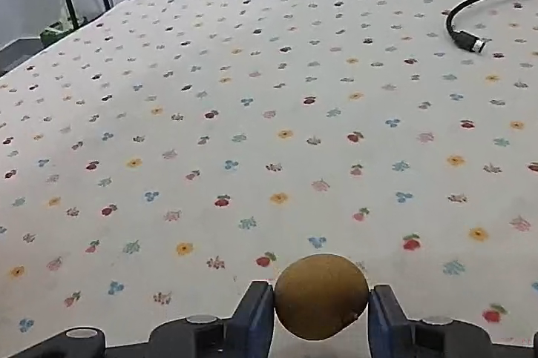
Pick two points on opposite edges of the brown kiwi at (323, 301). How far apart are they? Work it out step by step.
True size ≈ 2.1 cm
Opposite edges: (302, 258), (339, 332)
Size in pixels = √((339 − 302)² + (332 − 258)²) = 83 px
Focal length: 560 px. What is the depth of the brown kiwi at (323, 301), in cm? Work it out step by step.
Depth = focal length × true size ÷ size in pixels = 560 × 2.1 ÷ 83 = 14.2 cm
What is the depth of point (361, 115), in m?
0.291
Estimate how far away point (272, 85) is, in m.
0.333
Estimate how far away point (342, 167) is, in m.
0.258
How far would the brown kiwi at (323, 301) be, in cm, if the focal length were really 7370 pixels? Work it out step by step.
Depth = focal length × true size ÷ size in pixels = 7370 × 2.1 ÷ 83 = 186.5 cm
